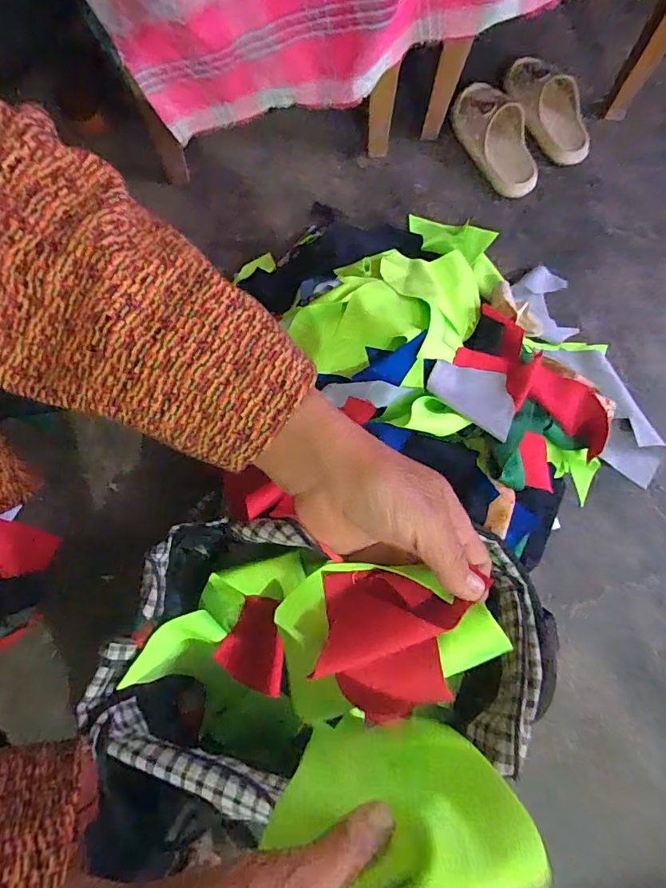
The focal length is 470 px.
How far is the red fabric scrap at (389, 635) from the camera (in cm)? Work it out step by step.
Edges: (325, 605), (471, 605)
Actual size parallel to the image plane ≈ 8.0 cm
Size in pixels = 471 - 325 = 146 px
Depth = focal length × actual size / size in pixels = 470 × 8.0 / 146 = 25.8 cm
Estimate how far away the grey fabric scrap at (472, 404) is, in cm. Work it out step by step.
Edges: (435, 363), (513, 416)
Actual size parallel to the image plane ≈ 12.7 cm
Size in pixels = √((513 - 435)² + (416 - 363)²) = 94 px
Depth = focal length × actual size / size in pixels = 470 × 12.7 / 94 = 63.5 cm
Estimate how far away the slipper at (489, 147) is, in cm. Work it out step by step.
Edges: (465, 88), (534, 188)
Actual size parallel to the image plane ≈ 21.3 cm
Size in pixels = √((534 - 465)² + (188 - 88)²) = 121 px
Depth = focal length × actual size / size in pixels = 470 × 21.3 / 121 = 82.7 cm
